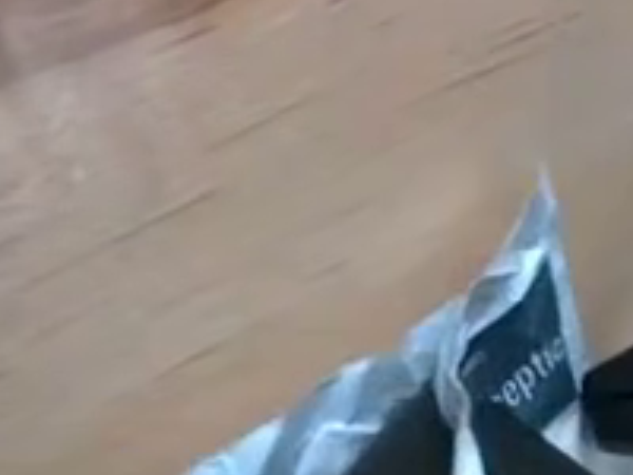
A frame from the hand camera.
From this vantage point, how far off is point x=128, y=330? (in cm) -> Looks like 9.1cm.
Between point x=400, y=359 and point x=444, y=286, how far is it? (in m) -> About 0.011m apart.
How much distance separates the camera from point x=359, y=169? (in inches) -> I'd estimate 4.1in.
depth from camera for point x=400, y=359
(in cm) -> Point x=400, y=359 sits about 10.7cm away.
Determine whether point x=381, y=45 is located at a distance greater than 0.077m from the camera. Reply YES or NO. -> YES
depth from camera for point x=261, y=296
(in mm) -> Its depth is about 99mm.
